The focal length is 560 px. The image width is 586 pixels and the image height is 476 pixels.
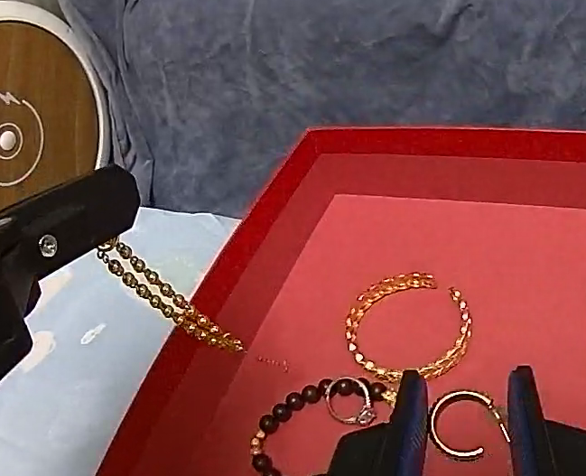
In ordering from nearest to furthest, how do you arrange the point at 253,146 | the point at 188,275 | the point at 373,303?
the point at 373,303 < the point at 188,275 < the point at 253,146

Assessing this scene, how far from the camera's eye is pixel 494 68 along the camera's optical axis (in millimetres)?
636

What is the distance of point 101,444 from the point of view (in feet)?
0.91

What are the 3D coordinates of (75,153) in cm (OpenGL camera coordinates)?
(-46.5, 16.9, -109.4)

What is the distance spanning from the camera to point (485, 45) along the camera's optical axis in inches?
24.74

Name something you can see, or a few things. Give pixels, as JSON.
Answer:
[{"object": "gold hoop earring", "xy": [462, 424]}, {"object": "gold bangle", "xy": [411, 323]}, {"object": "dark bead bracelet", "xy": [275, 450]}]

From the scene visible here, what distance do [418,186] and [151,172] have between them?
965mm

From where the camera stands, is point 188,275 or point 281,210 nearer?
point 281,210

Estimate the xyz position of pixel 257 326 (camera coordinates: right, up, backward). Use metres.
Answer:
(-0.019, -0.045, -0.285)

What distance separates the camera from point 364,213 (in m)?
0.32

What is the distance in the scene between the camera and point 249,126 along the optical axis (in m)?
0.96

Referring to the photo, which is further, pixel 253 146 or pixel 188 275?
pixel 253 146

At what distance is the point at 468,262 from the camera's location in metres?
0.26

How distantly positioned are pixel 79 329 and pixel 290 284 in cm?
15.8

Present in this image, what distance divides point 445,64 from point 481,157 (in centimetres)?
46.5

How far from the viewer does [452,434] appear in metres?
0.20

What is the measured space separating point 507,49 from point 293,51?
1.082ft

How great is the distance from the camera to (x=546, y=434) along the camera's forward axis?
88mm
